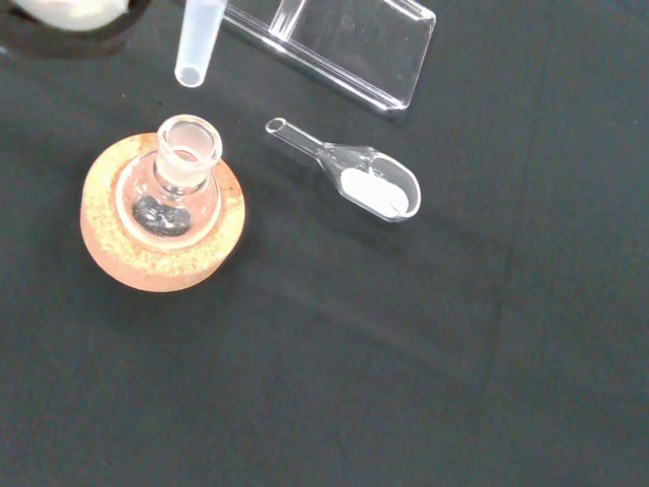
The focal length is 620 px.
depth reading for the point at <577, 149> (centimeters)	49.3
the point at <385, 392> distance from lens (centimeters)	35.7
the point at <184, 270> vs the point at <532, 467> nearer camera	point at <184, 270>
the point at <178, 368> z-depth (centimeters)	31.5
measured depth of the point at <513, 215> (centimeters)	44.2
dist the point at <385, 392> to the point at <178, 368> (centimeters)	11.9
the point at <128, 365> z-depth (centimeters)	30.6
